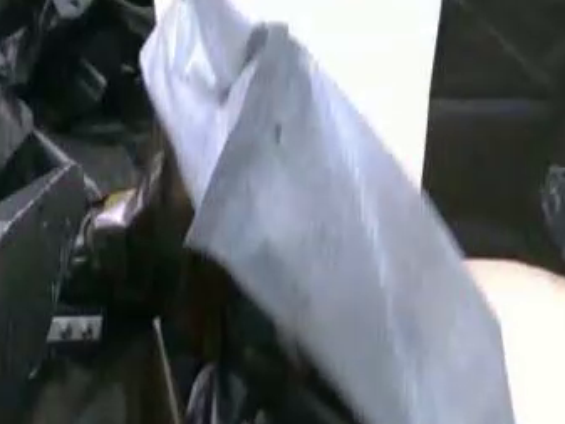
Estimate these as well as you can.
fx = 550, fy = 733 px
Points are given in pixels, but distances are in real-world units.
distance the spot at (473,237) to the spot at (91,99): 53.3 centimeters.
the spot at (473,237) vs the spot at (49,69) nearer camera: The spot at (473,237).
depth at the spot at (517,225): 43.4 centimeters.
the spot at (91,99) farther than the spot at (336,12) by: 22.1 centimeters.
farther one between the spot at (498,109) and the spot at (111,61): The spot at (111,61).
